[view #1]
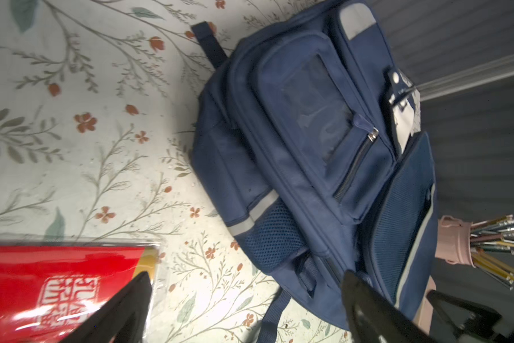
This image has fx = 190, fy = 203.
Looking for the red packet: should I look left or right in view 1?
Left
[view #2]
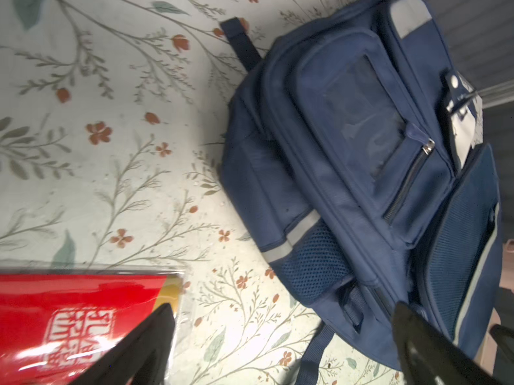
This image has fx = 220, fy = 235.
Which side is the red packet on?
Left
